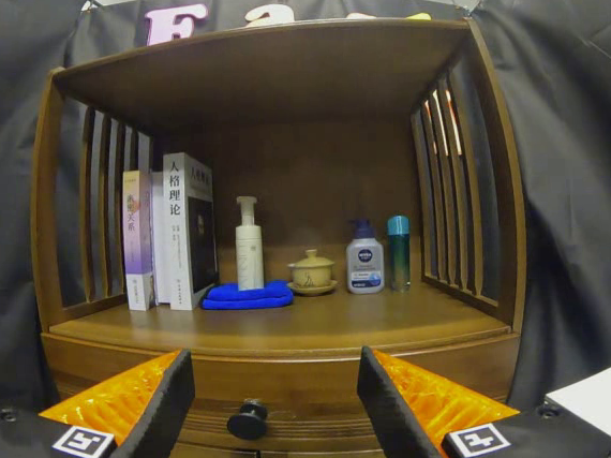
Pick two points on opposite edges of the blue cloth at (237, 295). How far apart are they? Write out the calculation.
Real size ≈ 12.9 cm
Edge pixels: (203, 298), (291, 292)
Apparent size = √((291 − 203)² + (298 − 292)²) = 88 px
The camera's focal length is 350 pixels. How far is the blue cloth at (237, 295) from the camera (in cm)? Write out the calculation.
Depth = focal length × real size ÷ apparent size = 350 × 12.9 ÷ 88 = 51.3 cm
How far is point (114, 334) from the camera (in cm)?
35.6
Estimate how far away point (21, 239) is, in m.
0.788
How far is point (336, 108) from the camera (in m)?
0.593
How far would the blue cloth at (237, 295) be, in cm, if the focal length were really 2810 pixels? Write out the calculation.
Depth = focal length × real size ÷ apparent size = 2810 × 12.9 ÷ 88 = 411.9 cm
